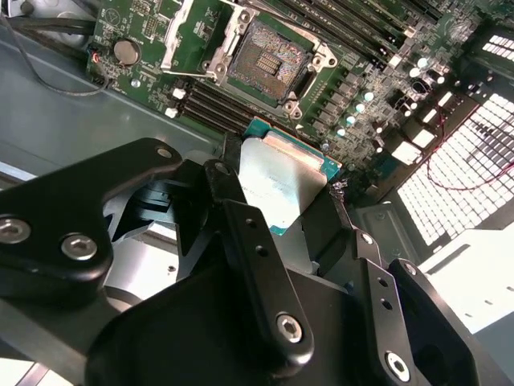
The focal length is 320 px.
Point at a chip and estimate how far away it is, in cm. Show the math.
Position in the image: (268, 63)
Edges: (239, 46), (298, 76)
Size in the image = √((298 − 239)² + (76 − 46)²) = 66 px
Real size ≈ 5.8 cm
Distance = focal length × real size / size in the image = 320 × 5.8 / 66 = 28.1 cm
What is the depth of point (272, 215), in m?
0.153
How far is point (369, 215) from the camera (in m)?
0.298
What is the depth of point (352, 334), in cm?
7.9
